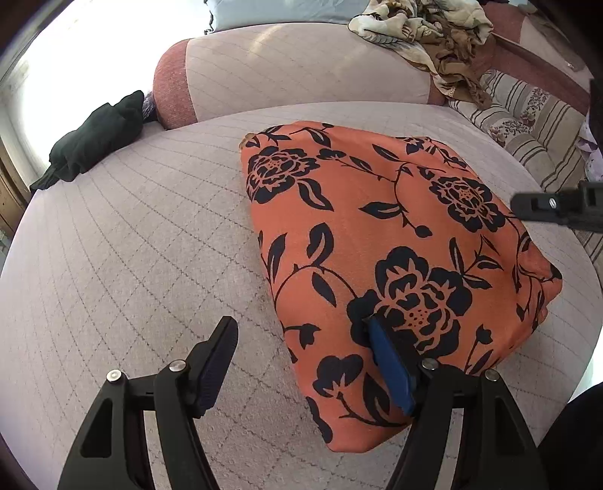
[request] Based on this photo, what's the distance between the surface at (265,153) and the surface at (364,434)?
[reply] 22.2 cm
[request] For the log: distance between the surface at (309,434) and the surface at (189,168)?
[reply] 32.7 cm
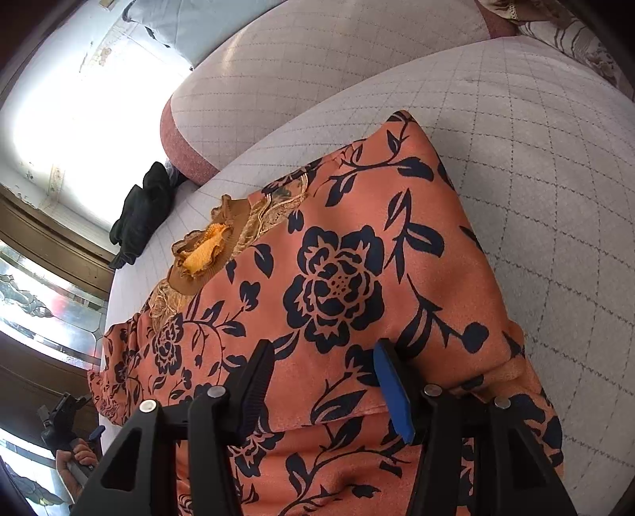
[request] Based on this photo, what's the distance between the surface at (177,119) and the surface at (459,124)?
[reply] 49.2 cm
[request] For the log: distance between the surface at (289,137) and the surface at (259,303)?
[reply] 24.3 cm
